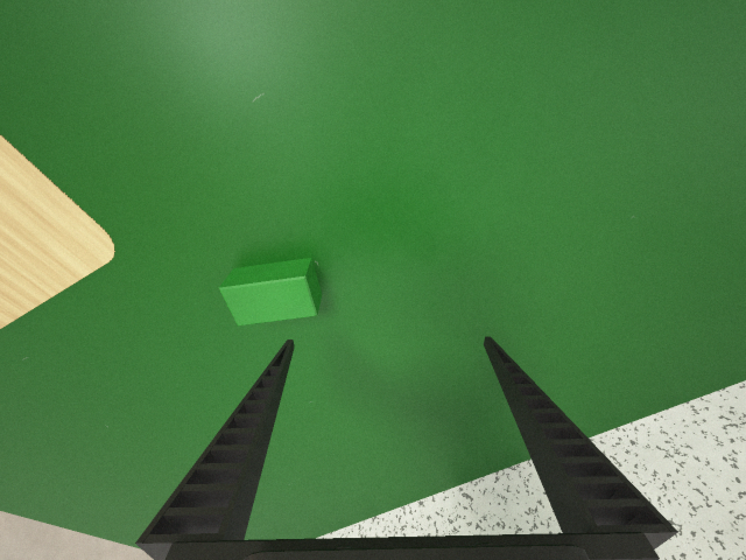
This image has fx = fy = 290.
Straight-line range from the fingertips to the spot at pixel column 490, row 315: 88 mm.
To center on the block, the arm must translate left.
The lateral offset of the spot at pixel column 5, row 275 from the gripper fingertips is 230 mm left.
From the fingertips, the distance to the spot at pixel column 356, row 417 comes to 141 mm.
